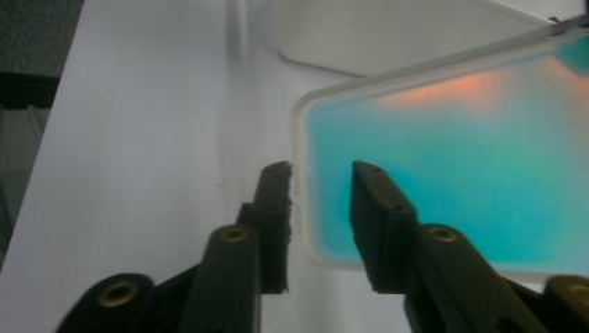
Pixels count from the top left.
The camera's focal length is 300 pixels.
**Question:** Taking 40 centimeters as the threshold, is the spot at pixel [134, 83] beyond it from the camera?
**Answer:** No

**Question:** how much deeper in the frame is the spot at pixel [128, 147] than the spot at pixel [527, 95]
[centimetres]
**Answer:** Approximately 7.1 centimeters.

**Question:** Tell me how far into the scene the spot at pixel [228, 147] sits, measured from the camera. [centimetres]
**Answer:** It's 18.6 centimeters away.

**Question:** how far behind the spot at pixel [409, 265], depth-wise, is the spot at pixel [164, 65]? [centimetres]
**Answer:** The spot at pixel [164, 65] is farther by 11.8 centimeters.

